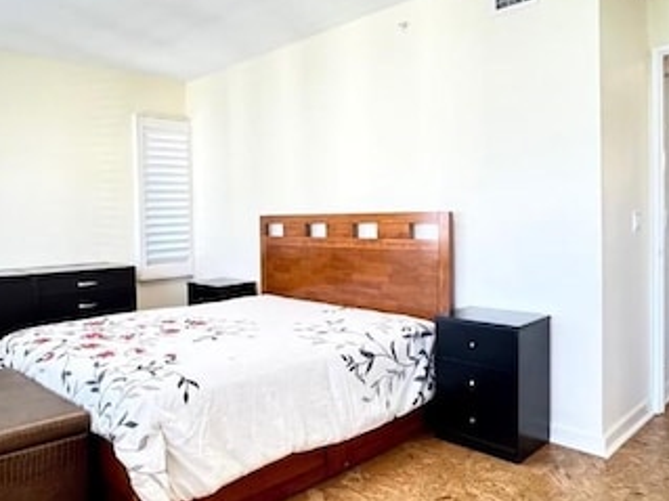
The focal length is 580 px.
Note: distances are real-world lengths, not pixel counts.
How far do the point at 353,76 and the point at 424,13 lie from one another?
0.67 m

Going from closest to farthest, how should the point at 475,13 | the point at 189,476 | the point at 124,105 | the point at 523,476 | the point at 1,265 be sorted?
the point at 189,476 → the point at 523,476 → the point at 475,13 → the point at 1,265 → the point at 124,105

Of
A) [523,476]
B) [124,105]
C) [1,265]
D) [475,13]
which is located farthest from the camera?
[124,105]

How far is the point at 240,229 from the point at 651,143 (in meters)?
3.13

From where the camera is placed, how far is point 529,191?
140 inches

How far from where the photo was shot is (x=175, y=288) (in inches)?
221

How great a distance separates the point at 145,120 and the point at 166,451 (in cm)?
396

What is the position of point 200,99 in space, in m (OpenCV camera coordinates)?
(-1.37, -1.51, 5.57)

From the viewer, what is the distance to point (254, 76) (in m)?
5.04

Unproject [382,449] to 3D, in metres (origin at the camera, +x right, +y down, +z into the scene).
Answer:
(0.22, 1.06, 3.22)

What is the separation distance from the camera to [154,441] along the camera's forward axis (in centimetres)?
202

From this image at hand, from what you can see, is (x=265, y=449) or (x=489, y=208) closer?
(x=265, y=449)

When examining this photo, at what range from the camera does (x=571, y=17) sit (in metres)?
3.34

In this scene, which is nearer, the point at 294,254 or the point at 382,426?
the point at 382,426

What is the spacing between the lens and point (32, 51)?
429 cm

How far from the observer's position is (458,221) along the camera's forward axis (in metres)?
3.83

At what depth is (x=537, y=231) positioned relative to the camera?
3531mm

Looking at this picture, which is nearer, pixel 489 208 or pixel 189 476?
pixel 189 476

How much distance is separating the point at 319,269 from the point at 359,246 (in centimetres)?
41

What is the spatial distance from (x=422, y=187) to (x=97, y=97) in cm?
302

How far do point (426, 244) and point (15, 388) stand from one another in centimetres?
255

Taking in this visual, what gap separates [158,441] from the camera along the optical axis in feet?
6.66

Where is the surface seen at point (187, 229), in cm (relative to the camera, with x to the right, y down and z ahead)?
(-152, -22, 568)
